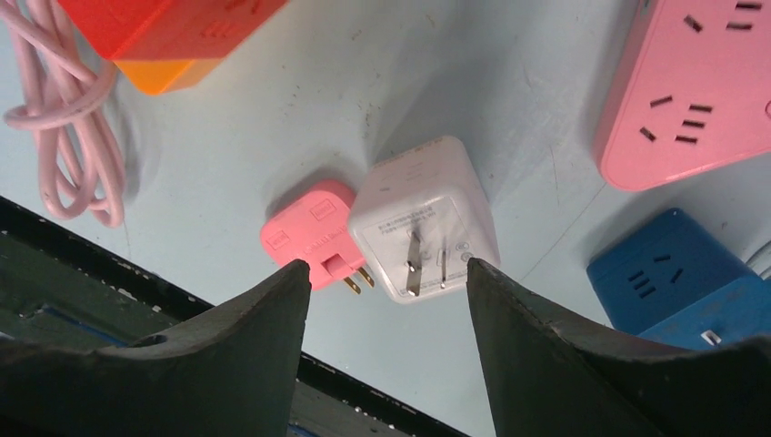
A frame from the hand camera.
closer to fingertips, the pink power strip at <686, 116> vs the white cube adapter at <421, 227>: the white cube adapter
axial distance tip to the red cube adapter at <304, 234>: 6 centimetres
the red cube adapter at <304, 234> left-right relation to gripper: left
